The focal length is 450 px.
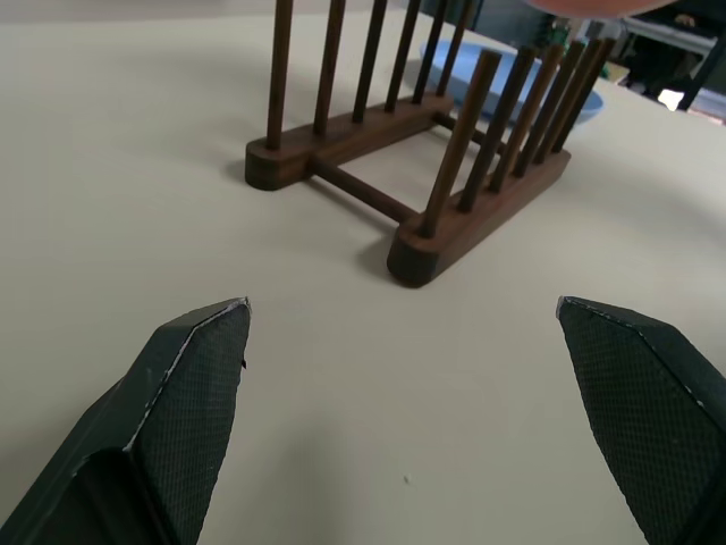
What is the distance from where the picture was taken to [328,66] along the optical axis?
0.780ft

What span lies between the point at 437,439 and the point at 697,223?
11.92 inches

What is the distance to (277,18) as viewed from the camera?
0.202 m

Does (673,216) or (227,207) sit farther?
(673,216)

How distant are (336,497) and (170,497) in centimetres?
6.9

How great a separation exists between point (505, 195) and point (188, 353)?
8.45 inches

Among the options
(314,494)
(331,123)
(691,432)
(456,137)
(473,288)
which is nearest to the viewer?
(691,432)

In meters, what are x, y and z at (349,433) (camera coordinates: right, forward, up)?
(-0.004, 0.139, -0.049)

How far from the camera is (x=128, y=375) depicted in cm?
6.6

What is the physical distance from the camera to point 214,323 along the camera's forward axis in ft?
0.273

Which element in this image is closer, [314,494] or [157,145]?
[314,494]

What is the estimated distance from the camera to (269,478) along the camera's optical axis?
122 millimetres

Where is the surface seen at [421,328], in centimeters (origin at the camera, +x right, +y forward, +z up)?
(2.4, 18.4, -2.2)

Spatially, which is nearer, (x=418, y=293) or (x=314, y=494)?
(x=314, y=494)

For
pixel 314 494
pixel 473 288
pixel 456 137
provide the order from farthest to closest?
pixel 473 288 → pixel 456 137 → pixel 314 494

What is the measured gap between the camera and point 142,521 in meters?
0.060

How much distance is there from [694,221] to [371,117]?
0.249 meters

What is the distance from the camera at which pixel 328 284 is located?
0.192 metres

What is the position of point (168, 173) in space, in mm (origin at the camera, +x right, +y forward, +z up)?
(-100, 231, 53)

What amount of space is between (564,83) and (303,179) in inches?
6.03

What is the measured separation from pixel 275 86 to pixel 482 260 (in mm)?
135

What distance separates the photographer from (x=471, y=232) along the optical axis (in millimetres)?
218

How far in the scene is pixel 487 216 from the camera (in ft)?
0.754
